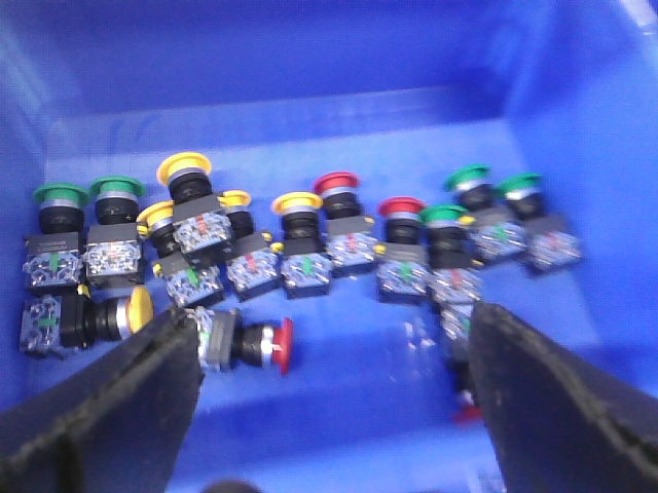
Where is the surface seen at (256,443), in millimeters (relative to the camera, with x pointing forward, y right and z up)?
(332, -48, -144)

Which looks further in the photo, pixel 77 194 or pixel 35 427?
pixel 77 194

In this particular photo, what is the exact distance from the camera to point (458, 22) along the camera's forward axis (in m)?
0.414

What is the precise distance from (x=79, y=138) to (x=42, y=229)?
100mm

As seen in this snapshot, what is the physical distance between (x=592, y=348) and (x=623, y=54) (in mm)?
205

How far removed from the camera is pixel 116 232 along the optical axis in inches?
14.03

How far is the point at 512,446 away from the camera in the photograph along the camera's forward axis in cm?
9.4

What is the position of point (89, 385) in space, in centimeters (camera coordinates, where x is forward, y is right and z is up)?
(7.5, -3.5, -2.4)

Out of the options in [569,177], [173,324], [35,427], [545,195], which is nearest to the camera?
[35,427]

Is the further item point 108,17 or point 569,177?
point 569,177

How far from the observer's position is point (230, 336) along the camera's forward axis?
13.03 inches

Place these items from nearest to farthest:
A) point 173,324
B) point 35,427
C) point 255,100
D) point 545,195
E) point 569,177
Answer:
point 35,427, point 173,324, point 569,177, point 545,195, point 255,100

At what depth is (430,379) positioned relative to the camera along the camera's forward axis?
35.6cm

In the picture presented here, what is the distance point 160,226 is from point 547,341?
31.7 cm

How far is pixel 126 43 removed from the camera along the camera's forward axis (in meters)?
0.376

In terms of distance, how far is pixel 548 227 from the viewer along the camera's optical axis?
0.383 m

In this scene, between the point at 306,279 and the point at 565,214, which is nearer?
the point at 306,279

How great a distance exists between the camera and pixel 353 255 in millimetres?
369

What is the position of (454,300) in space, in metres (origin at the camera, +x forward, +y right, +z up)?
(0.355, 0.088, -0.054)

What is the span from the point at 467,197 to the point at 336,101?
15.3 cm

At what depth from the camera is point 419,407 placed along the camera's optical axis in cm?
34.7

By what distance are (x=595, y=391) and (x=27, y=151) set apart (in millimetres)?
411

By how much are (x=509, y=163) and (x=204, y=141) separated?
267mm
